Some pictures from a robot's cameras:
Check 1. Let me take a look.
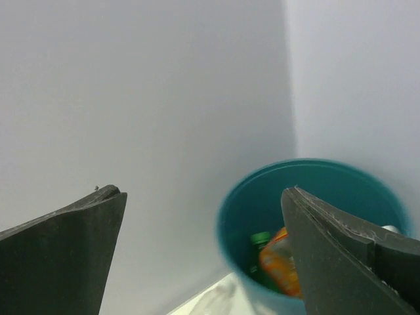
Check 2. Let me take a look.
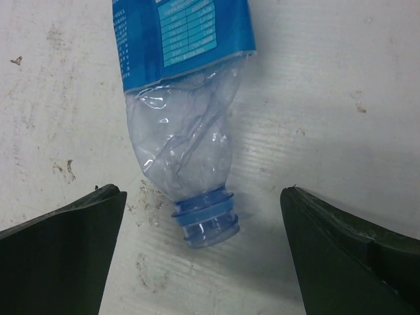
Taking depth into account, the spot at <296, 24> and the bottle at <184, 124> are eight centimetres apart.
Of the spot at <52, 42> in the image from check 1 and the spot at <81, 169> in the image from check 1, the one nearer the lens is the spot at <52, 42> in the image from check 1.
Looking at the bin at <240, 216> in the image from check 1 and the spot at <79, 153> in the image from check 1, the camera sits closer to the spot at <79, 153> in the image from check 1.
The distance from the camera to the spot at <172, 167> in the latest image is fourteen centimetres.
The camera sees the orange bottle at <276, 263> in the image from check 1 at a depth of forty-two centimetres.
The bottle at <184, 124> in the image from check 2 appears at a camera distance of fourteen centimetres.
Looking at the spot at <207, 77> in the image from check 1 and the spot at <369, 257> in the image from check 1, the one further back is the spot at <207, 77> in the image from check 1.
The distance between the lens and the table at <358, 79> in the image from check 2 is fourteen centimetres.
